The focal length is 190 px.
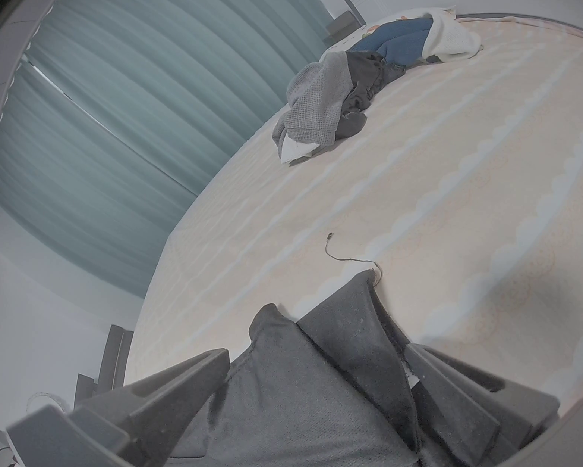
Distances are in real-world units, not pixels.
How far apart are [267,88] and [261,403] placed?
1.63 meters

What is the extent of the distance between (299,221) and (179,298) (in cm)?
38.3

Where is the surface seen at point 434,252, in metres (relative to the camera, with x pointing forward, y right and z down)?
(0.115, 0.101, 0.011)

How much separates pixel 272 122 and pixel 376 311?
1006 mm

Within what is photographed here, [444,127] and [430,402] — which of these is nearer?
[430,402]

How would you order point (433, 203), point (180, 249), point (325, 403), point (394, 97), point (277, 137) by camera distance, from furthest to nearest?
point (180, 249) → point (277, 137) → point (394, 97) → point (433, 203) → point (325, 403)

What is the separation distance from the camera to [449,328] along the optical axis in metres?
0.08

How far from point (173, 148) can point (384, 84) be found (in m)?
1.52

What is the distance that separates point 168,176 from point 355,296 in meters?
1.76

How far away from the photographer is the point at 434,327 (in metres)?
0.09

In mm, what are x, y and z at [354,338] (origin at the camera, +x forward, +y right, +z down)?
(105, 38, 64)

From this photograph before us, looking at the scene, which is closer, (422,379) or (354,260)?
(422,379)

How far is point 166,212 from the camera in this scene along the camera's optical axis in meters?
1.60

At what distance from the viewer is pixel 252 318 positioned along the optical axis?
0.21 metres

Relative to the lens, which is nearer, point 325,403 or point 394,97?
point 325,403

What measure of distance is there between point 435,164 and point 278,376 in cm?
23.3

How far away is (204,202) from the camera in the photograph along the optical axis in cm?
91.4

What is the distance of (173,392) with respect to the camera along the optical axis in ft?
0.16

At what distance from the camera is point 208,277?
362 millimetres

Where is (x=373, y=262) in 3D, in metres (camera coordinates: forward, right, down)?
(0.146, 0.066, 0.023)

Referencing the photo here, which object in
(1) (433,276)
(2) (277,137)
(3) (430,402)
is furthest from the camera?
(2) (277,137)

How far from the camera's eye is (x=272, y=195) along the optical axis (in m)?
0.35

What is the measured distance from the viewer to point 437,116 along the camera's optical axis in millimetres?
182
